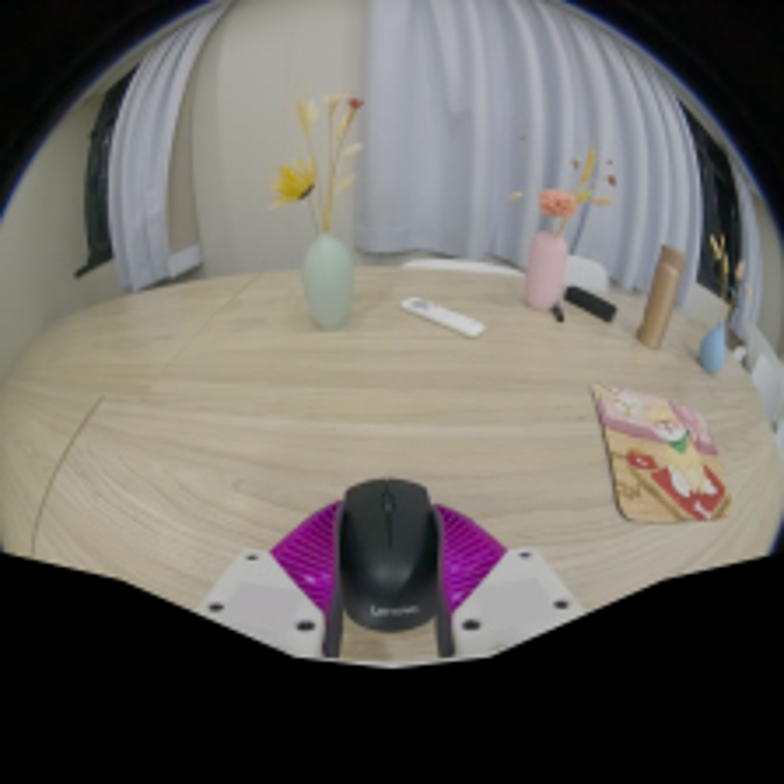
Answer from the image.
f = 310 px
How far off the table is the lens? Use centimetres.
20.8 cm
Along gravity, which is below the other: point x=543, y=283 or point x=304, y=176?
point x=543, y=283
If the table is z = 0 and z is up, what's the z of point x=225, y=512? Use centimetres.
0.0 cm
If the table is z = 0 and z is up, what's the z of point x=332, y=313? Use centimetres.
2.8 cm
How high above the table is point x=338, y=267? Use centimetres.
9.5 cm
